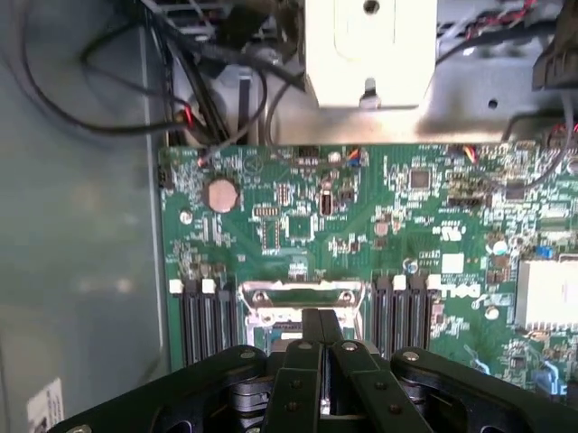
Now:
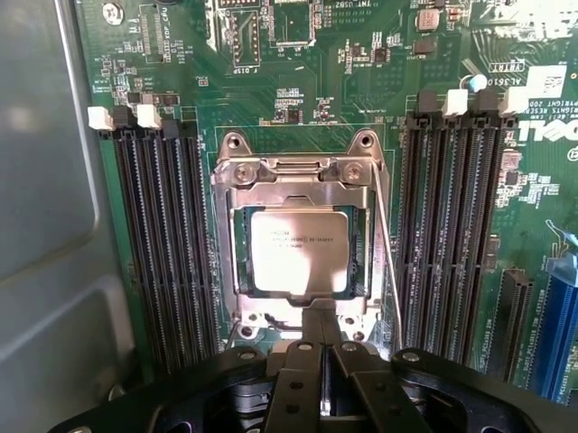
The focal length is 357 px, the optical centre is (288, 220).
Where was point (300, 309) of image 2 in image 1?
hidden
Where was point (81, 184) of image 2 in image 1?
[155, 325]
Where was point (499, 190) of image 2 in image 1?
[433, 327]
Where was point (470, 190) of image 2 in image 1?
[414, 328]
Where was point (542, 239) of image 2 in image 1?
[463, 357]
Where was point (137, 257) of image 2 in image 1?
hidden
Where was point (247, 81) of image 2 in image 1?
[271, 259]
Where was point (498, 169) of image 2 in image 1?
[430, 315]
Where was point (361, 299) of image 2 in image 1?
hidden
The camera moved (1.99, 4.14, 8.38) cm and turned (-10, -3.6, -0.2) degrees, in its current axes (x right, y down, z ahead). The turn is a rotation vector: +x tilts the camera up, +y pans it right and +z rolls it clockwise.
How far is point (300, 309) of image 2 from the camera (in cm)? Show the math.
Match in image 1: hidden, so can't triangulate
Depth ≈ 16.6 cm
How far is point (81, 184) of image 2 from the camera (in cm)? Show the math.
Match in image 1: (155, 325)
Lens distortion: small
Corrected for the turn = (155, 325) rotated by (10, 3.6, 0.2) degrees = (184, 258)
Disparity in x = 184 − 81 = 103 px
Pixels from centre = 184 − 288 = -104 px
Depth = (focal length × move right − pixels from centre × move ahead) / disparity = (357 × 1.99 − (-104) × 8.38) / 103 = (710.43 − (-871.52)) / 103 = 1581.95 / 103 = 15.4 cm
